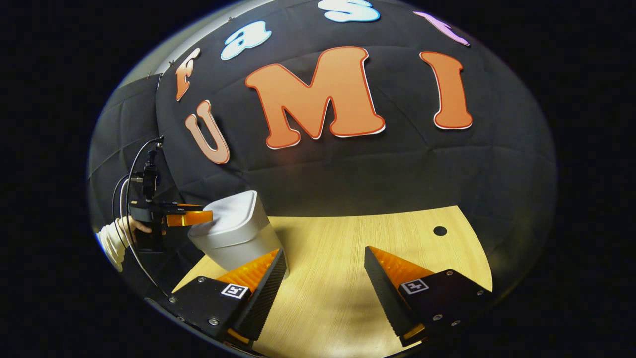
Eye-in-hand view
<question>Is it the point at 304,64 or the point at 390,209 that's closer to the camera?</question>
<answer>point at 304,64</answer>
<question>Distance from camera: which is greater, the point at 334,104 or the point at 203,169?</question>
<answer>point at 203,169</answer>
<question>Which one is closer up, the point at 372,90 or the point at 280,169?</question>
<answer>point at 372,90</answer>
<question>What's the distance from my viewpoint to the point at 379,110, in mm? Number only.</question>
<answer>446</answer>
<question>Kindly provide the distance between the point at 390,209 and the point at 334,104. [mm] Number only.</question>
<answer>573</answer>
